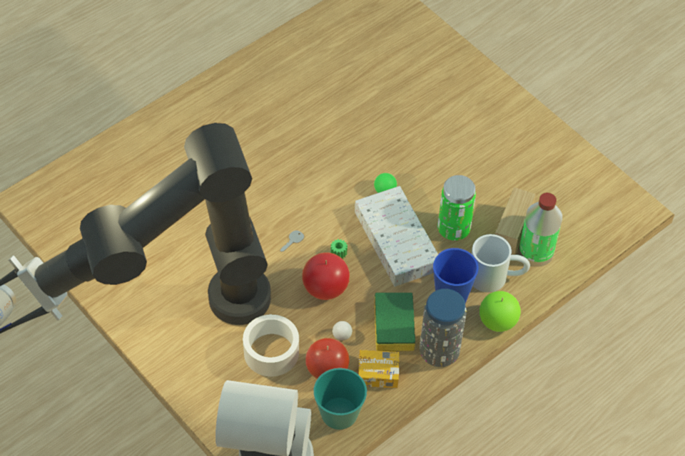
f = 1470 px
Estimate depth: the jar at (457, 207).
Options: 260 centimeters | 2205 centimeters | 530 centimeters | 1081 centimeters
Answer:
260 centimeters
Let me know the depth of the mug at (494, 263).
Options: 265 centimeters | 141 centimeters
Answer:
265 centimeters
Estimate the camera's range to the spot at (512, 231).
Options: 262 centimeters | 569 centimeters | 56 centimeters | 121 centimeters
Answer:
262 centimeters
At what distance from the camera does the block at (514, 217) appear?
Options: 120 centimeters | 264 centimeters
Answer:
264 centimeters
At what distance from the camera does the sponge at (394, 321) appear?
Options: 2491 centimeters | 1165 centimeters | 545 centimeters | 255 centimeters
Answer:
255 centimeters
